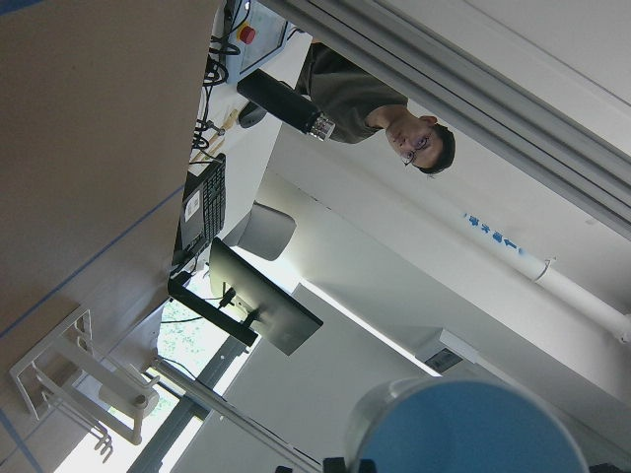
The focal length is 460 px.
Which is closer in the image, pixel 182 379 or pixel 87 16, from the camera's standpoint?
pixel 87 16

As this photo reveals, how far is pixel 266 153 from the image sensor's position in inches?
60.76

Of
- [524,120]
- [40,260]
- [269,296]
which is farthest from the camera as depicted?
[269,296]

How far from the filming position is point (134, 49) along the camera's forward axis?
0.460 meters

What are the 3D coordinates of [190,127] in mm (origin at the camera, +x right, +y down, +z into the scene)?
(-185, -165, 679)

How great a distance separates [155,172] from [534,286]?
7.988 ft

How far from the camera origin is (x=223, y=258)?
1077 mm

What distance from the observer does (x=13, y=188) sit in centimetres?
42.5

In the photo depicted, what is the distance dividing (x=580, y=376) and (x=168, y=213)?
2.400 metres

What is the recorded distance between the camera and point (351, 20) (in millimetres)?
453

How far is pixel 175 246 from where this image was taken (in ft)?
3.671

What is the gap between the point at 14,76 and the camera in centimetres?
35.2

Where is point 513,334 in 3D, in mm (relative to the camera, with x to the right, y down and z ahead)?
(1037, 502, 2408)

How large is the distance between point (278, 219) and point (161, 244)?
1.525 m

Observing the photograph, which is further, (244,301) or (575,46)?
(575,46)

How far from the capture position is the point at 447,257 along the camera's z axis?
2498 mm

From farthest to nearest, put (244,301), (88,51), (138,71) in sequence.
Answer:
(244,301) → (138,71) → (88,51)

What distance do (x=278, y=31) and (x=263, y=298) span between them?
23.53 inches

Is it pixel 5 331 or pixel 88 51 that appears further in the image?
pixel 5 331

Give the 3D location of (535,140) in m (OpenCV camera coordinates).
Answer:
(0.213, -0.096, 0.443)

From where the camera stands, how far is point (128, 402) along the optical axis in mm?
645

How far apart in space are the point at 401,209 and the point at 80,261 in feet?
6.980

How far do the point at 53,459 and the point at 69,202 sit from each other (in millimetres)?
856
